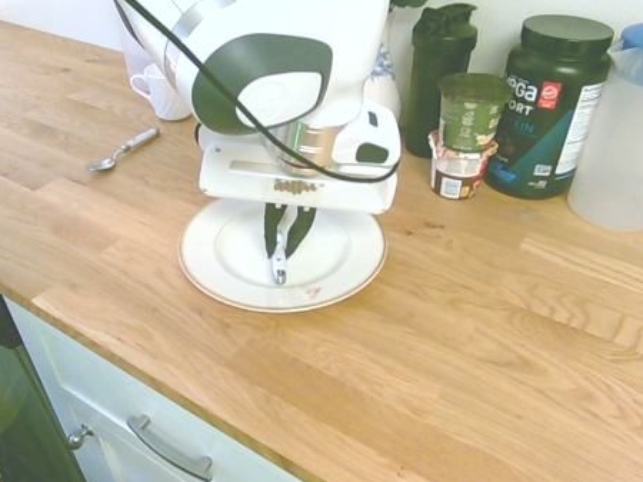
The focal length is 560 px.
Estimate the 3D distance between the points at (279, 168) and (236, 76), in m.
0.17
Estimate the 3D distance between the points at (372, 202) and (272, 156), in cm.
11.6
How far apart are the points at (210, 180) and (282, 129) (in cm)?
10.5
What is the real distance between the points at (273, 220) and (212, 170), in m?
0.10
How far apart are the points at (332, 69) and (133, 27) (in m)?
0.16
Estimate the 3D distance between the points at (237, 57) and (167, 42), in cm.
6.4
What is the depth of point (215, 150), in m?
0.53
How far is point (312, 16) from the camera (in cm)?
39.4
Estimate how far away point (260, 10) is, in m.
0.38
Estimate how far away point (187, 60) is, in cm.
38.5
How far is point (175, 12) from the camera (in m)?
0.40
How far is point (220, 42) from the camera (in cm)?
37.1
